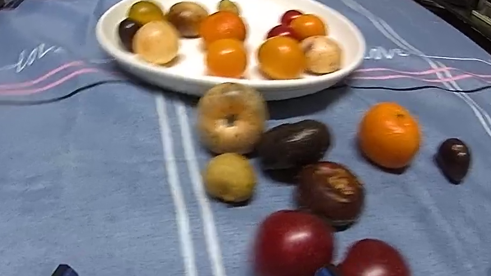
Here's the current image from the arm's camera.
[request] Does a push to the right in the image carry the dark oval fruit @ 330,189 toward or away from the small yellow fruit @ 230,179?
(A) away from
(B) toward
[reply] (A)
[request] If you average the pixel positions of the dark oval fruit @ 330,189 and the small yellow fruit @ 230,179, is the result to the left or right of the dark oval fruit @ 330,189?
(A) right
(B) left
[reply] (B)
